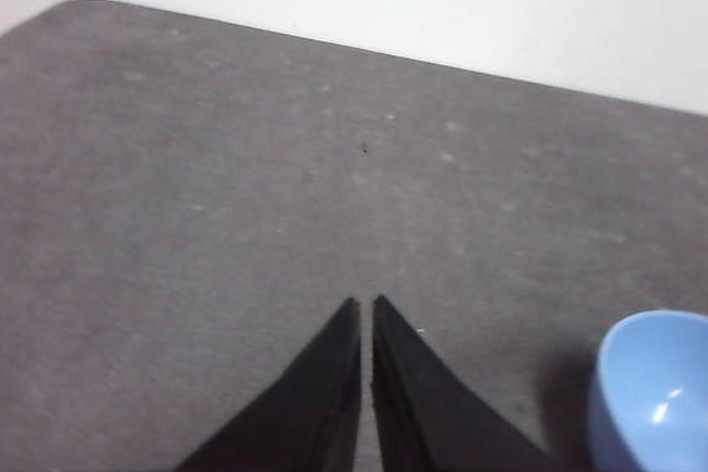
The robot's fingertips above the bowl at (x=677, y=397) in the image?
yes
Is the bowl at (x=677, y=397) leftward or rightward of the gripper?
right
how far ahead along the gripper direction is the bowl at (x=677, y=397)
127 mm
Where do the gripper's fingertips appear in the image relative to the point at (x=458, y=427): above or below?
above
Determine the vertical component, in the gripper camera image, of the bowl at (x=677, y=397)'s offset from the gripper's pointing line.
down 134 mm
